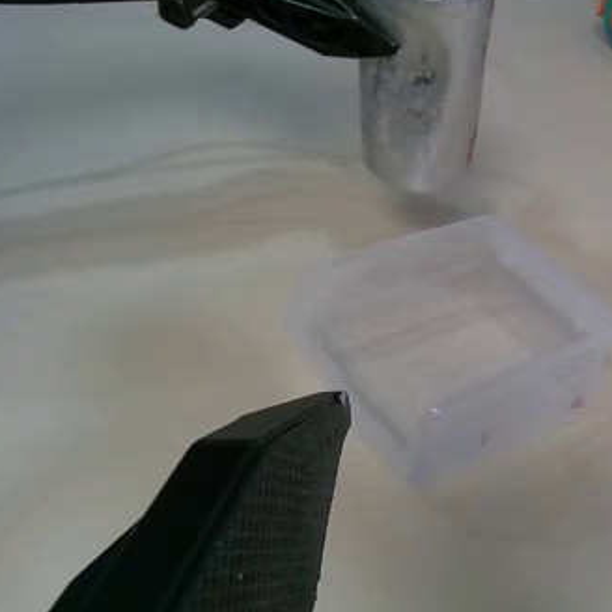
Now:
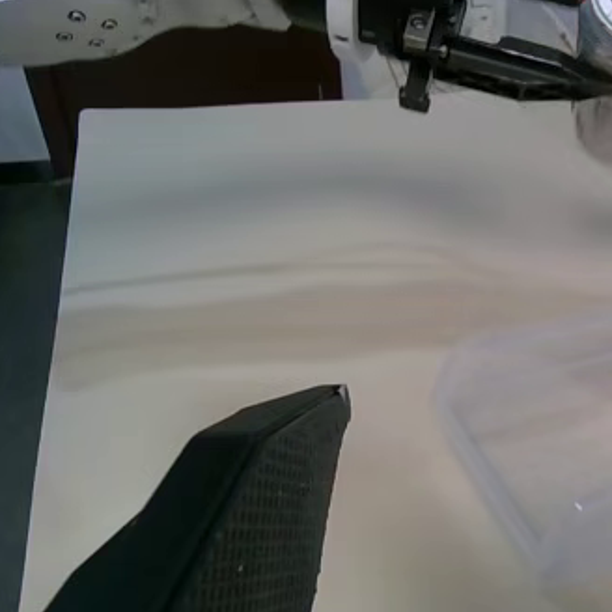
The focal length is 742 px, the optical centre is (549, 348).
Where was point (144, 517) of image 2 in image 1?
on the gripper
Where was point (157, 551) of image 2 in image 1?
on the gripper
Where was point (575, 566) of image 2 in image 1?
[440, 471]
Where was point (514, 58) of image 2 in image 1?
moved
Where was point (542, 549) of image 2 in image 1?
[409, 456]
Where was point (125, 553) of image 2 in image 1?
on the gripper
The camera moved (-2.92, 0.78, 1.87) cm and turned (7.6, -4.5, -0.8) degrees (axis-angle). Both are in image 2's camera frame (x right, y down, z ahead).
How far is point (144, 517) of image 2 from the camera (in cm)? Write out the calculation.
In image 1: it moves with the camera, so can't triangulate
Depth ≈ 6.5 cm
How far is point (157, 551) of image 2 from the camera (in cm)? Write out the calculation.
In image 1: it moves with the camera, so can't triangulate
Depth ≈ 6.1 cm
